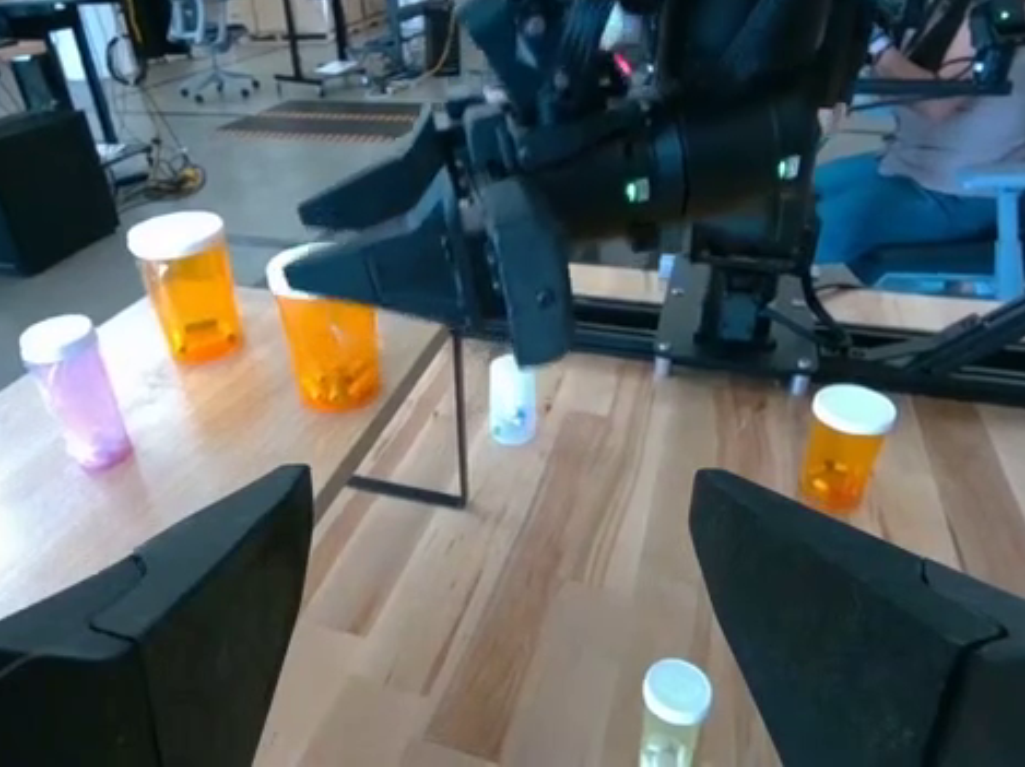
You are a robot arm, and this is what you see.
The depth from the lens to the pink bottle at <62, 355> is 27 cm.
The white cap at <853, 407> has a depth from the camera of 43 cm.
